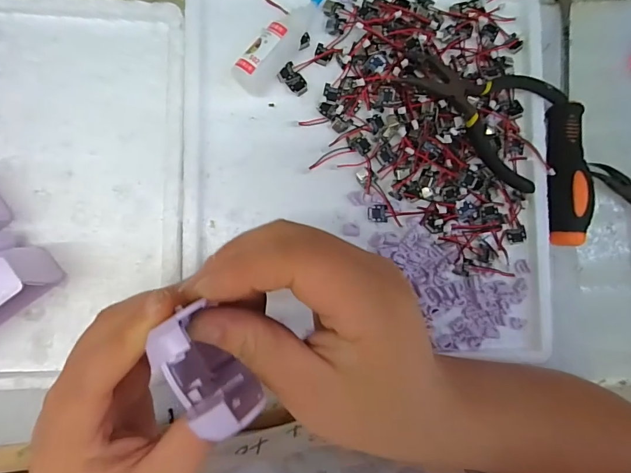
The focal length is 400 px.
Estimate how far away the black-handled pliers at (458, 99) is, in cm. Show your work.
Edges: (415, 51), (555, 104)
Real size across the line of sight ≈ 10.4 cm
Apparent size = √((555 - 415)² + (104 - 51)²) = 150 px
Distance from the camera = focal length · real size / apparent size = 400 · 10.4 / 150 = 27.7 cm
